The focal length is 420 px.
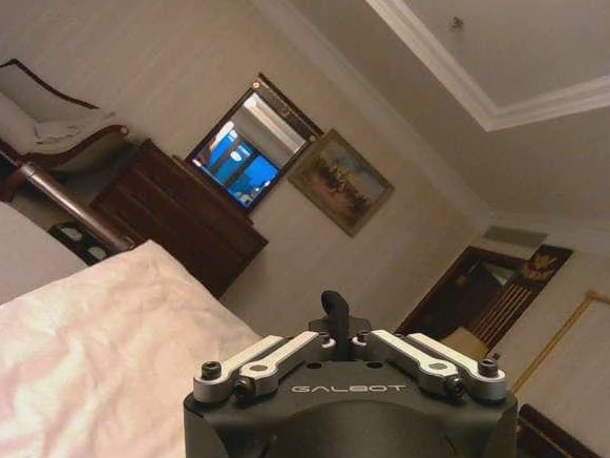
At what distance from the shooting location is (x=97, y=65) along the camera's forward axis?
3.239m

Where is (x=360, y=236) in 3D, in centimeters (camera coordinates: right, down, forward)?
(51.0, 7.3, 377.4)

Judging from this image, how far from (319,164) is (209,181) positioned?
95.0 centimetres

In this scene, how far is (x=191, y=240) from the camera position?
119.55 inches

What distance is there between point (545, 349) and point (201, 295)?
83.65 inches

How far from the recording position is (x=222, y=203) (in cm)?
304.9

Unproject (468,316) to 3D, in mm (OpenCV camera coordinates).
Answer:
(1369, 733, 3418)

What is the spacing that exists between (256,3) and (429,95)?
161.2 centimetres

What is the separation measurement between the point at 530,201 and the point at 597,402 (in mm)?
1682

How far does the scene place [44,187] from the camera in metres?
1.530

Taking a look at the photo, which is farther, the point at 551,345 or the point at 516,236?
the point at 516,236

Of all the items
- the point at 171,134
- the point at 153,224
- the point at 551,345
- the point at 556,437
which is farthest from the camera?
the point at 171,134

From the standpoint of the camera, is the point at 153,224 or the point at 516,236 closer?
the point at 153,224

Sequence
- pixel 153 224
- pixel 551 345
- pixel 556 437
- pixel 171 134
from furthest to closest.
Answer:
pixel 171 134, pixel 153 224, pixel 551 345, pixel 556 437

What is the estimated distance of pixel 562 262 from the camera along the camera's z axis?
9.375 feet

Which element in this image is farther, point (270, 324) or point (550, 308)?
point (270, 324)

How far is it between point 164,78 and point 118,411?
3165 millimetres

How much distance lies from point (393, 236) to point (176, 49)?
2430mm

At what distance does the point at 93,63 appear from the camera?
3.235 m

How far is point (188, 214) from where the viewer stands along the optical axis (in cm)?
301.7

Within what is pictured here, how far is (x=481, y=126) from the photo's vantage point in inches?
111.48

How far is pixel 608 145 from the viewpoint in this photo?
217.3 cm

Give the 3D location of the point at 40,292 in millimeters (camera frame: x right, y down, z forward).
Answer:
(-550, 133, 869)
